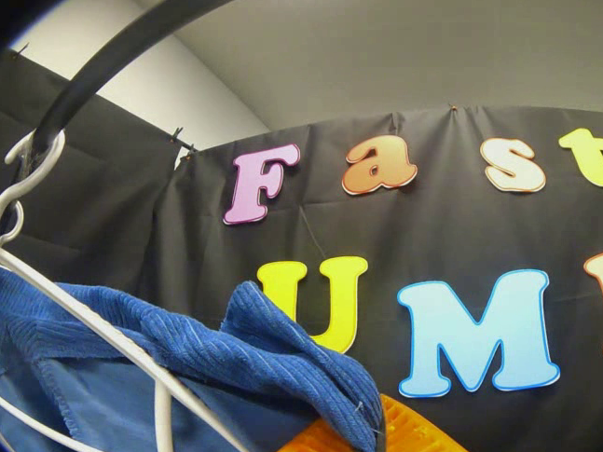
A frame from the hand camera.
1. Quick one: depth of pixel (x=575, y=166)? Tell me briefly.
Looks like 58.1 cm.
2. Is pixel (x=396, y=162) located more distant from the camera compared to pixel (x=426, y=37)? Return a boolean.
False
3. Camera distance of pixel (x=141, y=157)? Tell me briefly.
Roughly 115.9 cm.
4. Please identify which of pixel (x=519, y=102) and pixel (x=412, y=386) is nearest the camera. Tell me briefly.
That would be pixel (x=412, y=386).
